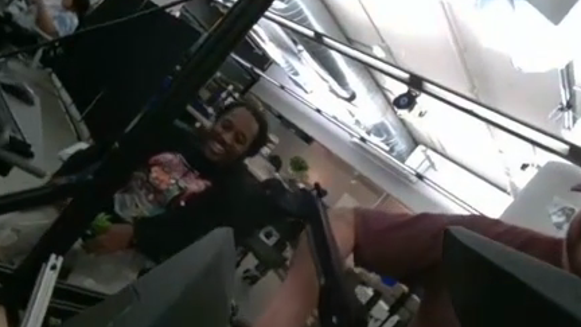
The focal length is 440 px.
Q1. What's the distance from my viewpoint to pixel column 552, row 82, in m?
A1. 3.60 metres or so.

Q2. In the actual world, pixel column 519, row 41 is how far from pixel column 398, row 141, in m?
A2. Best guess: 2.72 metres.

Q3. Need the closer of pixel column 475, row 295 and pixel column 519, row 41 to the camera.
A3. Pixel column 475, row 295, I think.

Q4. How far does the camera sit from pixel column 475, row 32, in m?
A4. Its depth is about 3.81 metres.

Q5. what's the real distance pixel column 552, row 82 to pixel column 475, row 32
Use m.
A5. About 0.76 metres, straight-line.

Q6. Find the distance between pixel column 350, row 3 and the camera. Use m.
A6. Pixel column 350, row 3 sits about 4.83 metres away.

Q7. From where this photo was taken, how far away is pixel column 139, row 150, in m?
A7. It's about 0.67 metres away.

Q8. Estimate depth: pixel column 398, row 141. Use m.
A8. That's 5.40 metres.

